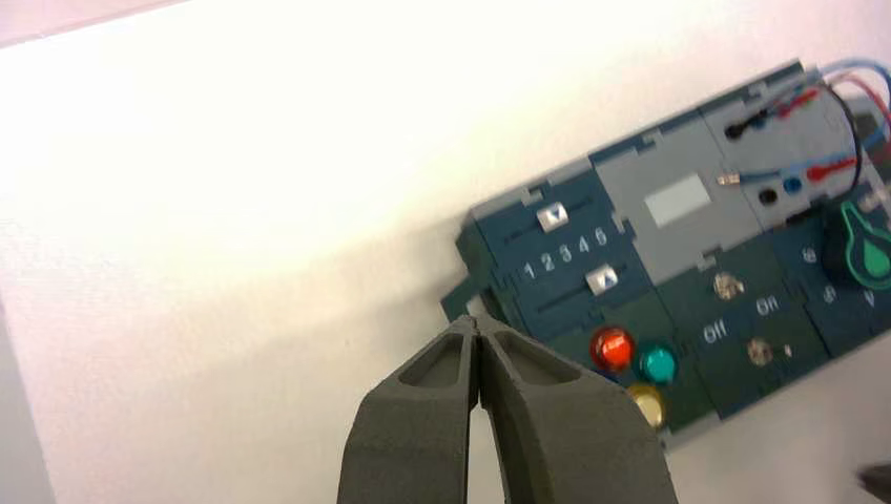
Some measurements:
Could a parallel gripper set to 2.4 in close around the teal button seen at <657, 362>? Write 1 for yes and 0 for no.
1
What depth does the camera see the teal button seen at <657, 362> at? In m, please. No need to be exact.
0.32 m
